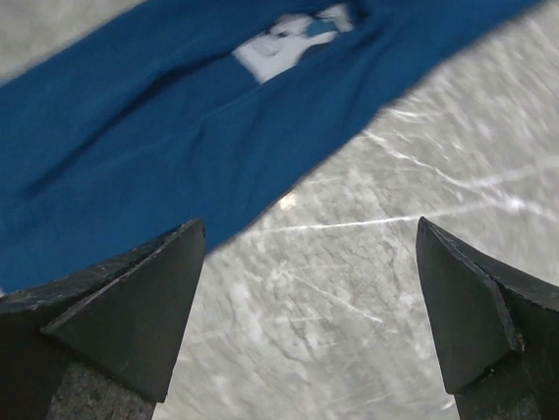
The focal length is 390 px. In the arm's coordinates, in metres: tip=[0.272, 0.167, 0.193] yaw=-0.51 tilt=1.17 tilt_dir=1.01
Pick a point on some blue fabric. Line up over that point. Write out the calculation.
Blue fabric: at (142, 130)
Where the gripper would land: (292, 266)
Error right in the picture ~ -0.135 m
Error up in the picture ~ 0.114 m
Picture right, in the arm's axes = (cos(yaw), sin(yaw)) = (cos(-0.51), sin(-0.51)) = (0.873, -0.488)
Picture up, in the arm's axes = (-sin(yaw), cos(yaw)) = (0.488, 0.873)
Move = error right * picture right + error up * picture up = -0.135 * (0.873, -0.488) + 0.114 * (0.488, 0.873) = (-0.062, 0.165) m
New position = tip + move = (0.272, 0.167) + (-0.062, 0.165) = (0.210, 0.332) m
Length of the move = sqrt((-0.062)**2 + 0.165**2) = 0.176 m
Lined up already (within 0.02 m)? 0.176 >= 0.02, so no
